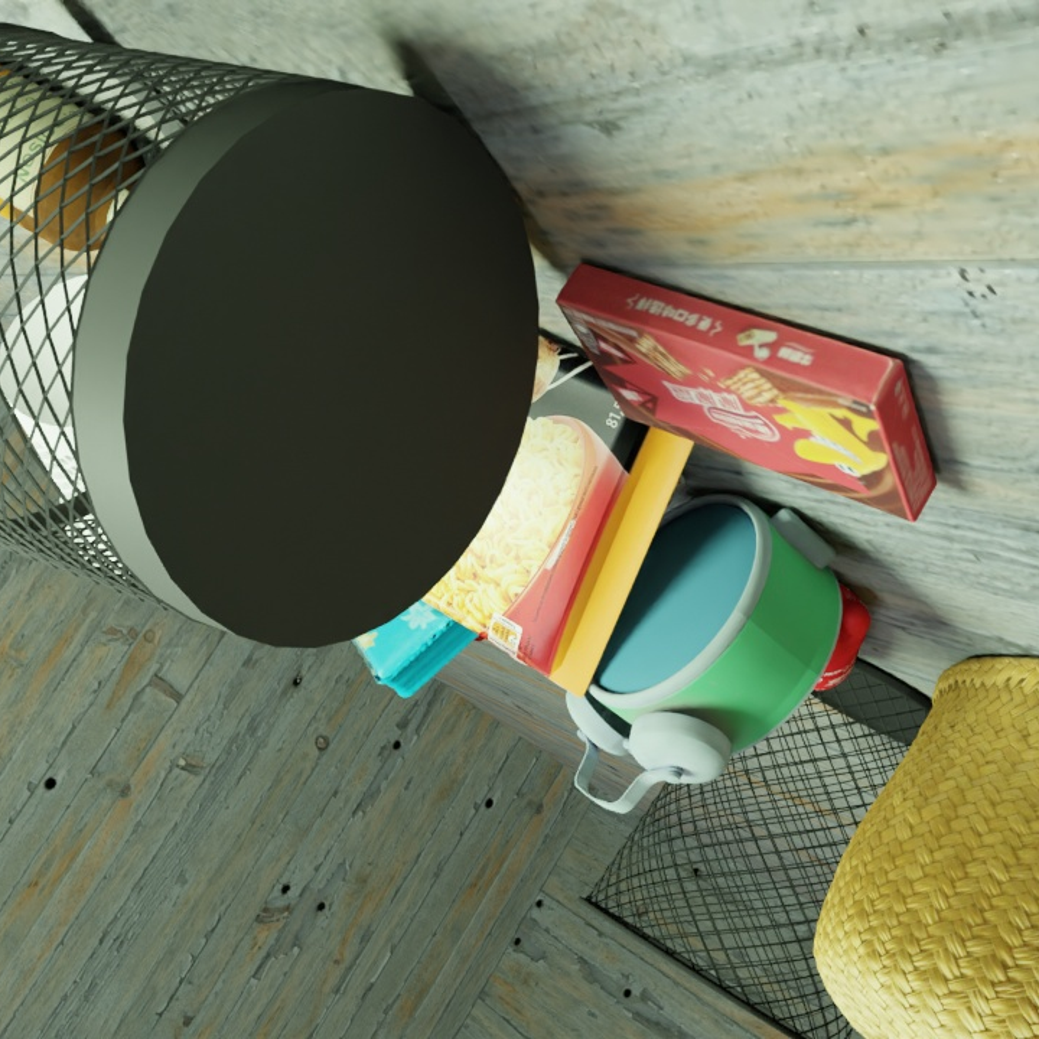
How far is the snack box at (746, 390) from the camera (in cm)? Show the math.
Opposite edges: (560, 311), (928, 446)
True size: about 14.6 cm
Size in the image = sqrt((928 - 560)^2 + (446 - 311)^2) = 392 px
Focal length: about 1320 px
Distance from the camera = focal length * true size / size in the image = 1320 * 14.6 / 392 = 49.2 cm
